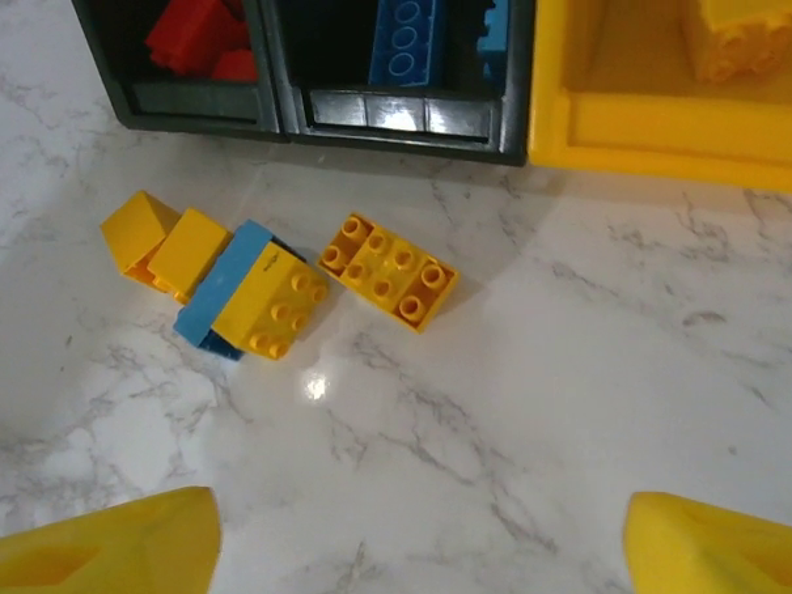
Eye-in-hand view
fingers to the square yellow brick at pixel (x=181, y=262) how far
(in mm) That's about 206 mm.
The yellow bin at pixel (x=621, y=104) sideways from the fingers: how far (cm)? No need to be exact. From here, 7 cm to the right.
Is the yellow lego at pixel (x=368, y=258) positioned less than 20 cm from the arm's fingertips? yes
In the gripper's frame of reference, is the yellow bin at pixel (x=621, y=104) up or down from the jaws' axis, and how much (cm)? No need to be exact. The gripper's vertical error to the yellow bin at pixel (x=621, y=104), expressed in its own frame, is 6 cm up.
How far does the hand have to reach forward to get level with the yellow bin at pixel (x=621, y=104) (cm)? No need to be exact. That'd be 13 cm.
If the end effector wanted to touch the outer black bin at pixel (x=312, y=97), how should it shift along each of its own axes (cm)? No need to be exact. In the end effector's own frame, reaching the outer black bin at pixel (x=312, y=97) takes a move of 5 cm to the left, 7 cm up and 19 cm forward.
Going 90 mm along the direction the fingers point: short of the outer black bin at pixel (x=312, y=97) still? yes
